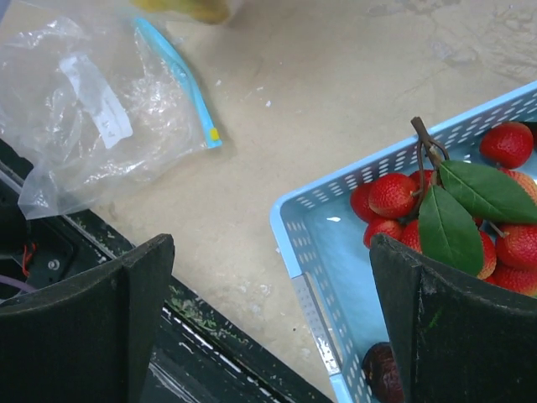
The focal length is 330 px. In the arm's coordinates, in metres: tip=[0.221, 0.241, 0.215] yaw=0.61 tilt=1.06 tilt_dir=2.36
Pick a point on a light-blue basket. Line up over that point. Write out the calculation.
Light-blue basket: at (317, 230)
Going straight down, the gripper lands at: (332, 246)
Error right in the picture: about -0.015 m
Error up in the picture: about 0.017 m
Picture right, in the arm's axes = (cos(yaw), sin(yaw)) = (cos(0.61), sin(0.61)) = (0.820, 0.573)
Picture up, in the arm's axes = (-sin(yaw), cos(yaw)) = (-0.573, 0.820)
Move = error right * picture right + error up * picture up = -0.015 * (0.820, 0.573) + 0.017 * (-0.573, 0.820) = (-0.022, 0.005) m
Goal = tip + move = (0.221, 0.241) + (-0.022, 0.005) = (0.199, 0.246) m
Length of the move = sqrt((-0.022)^2 + 0.005^2) = 0.023 m
Lined up already (within 0.02 m)? 0.023 >= 0.02, so no
